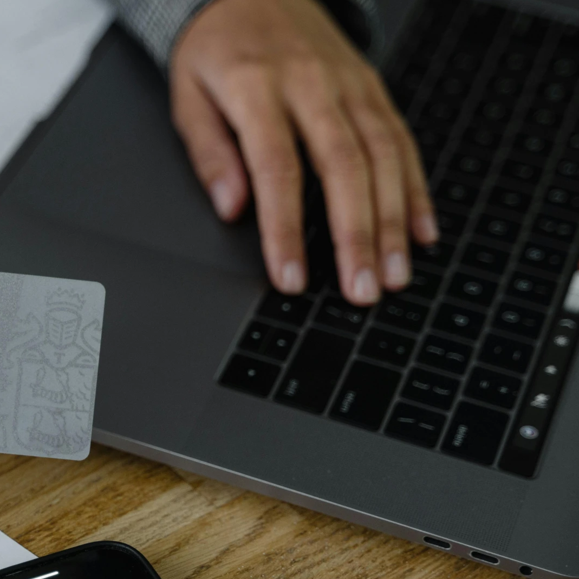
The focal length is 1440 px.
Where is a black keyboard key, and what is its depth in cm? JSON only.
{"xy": [314, 370], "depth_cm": 49.8}
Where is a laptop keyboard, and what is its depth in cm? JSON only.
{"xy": [498, 246], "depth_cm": 55.5}
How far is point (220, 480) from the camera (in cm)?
47.4
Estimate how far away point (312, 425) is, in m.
0.48
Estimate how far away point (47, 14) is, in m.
0.68
